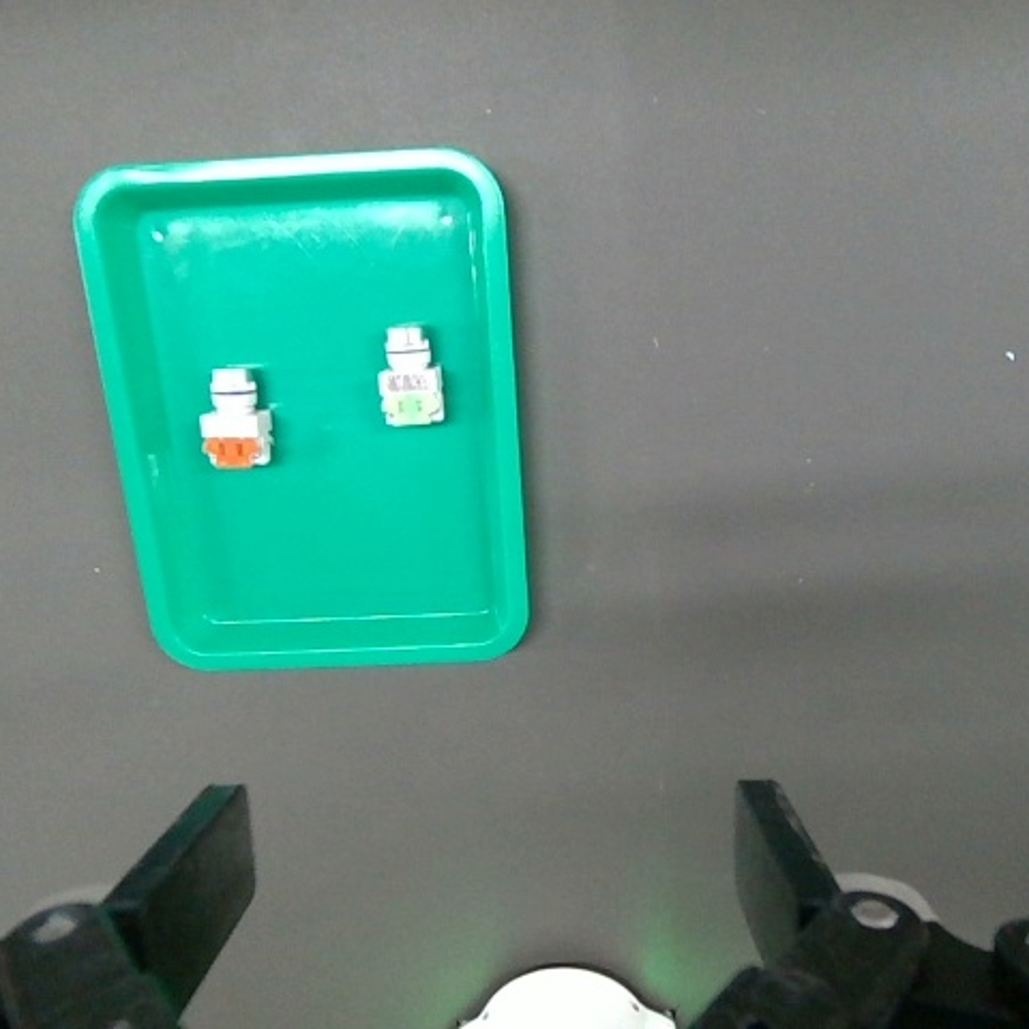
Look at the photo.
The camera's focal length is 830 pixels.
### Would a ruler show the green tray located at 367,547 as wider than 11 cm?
yes

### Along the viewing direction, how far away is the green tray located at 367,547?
Estimated at 58.6 cm.

